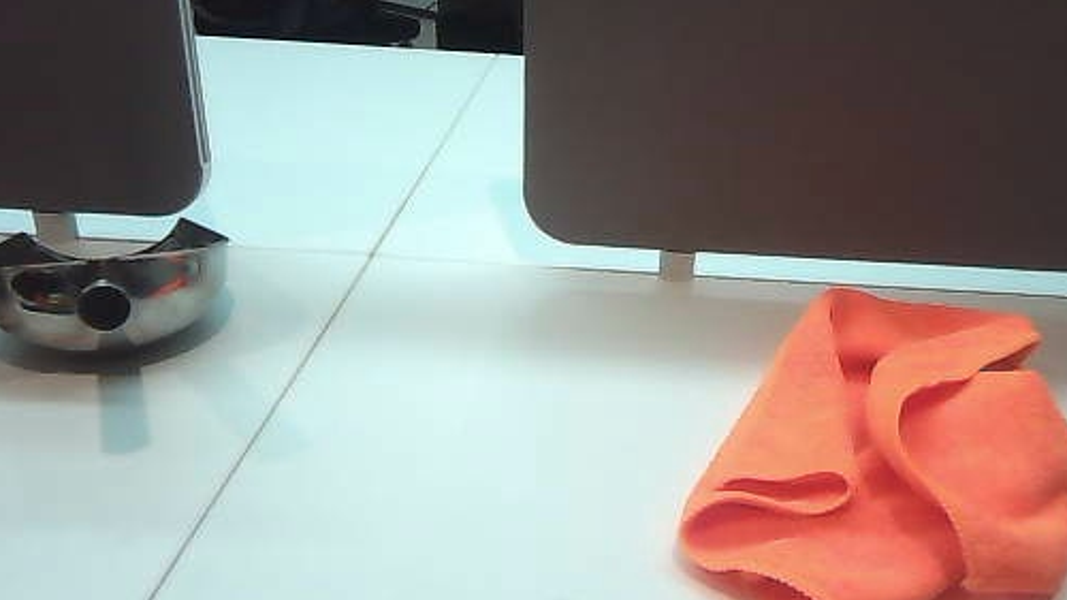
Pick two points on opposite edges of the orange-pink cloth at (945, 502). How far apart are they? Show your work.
Physical span ≈ 16.3 cm
Edge pixels: (757, 387), (1065, 575)
Span in pixels = sqrt((1065 - 757)^2 + (575 - 387)^2) = 361 px
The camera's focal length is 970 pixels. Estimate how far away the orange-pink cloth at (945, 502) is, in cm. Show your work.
Distance from the camera = focal length * physical span / span in pixels = 970 * 16.3 / 361 = 43.8 cm
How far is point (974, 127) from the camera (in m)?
0.59
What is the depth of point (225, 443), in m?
0.44
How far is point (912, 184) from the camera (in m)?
0.60
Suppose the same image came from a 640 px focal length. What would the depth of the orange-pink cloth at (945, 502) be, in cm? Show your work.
Distance from the camera = focal length * physical span / span in pixels = 640 * 16.3 / 361 = 28.9 cm
